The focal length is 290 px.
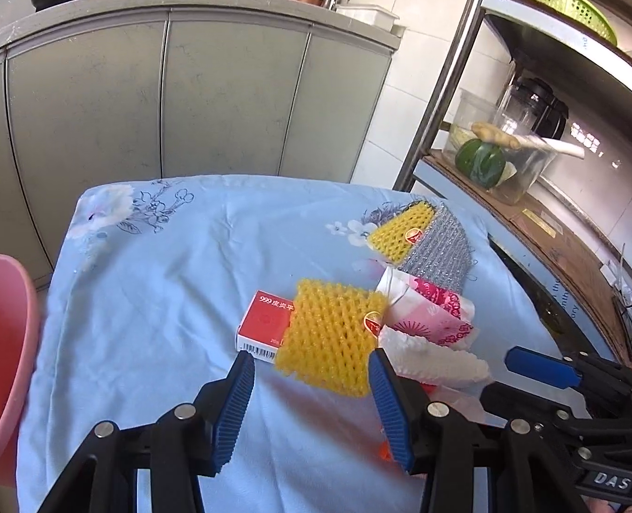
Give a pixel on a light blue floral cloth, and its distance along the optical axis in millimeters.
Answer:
(166, 294), 195 millimeters

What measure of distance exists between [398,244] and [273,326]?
6.33 inches

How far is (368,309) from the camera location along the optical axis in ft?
0.591

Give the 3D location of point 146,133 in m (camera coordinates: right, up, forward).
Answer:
(-0.415, 0.318, 0.581)

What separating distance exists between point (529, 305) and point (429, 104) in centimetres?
39.3

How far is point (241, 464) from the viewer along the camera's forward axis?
125mm

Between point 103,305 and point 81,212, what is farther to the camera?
point 81,212

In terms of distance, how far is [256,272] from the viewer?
0.235 meters

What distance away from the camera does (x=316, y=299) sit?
0.598ft

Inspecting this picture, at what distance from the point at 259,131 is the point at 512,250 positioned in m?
0.730

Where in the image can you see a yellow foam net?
(331, 335)

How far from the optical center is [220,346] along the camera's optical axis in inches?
6.98

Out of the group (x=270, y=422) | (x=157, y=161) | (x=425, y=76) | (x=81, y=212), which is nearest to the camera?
(x=270, y=422)

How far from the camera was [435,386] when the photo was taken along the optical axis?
0.160 meters

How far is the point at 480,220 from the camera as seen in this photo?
40.7cm

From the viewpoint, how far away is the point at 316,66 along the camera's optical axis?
2.429ft

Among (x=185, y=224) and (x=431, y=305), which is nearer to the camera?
(x=431, y=305)

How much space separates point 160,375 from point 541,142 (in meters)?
0.638

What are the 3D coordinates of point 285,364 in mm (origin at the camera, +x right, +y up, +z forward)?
(-16, -57, 145)

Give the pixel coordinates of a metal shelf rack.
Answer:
[575, 36]
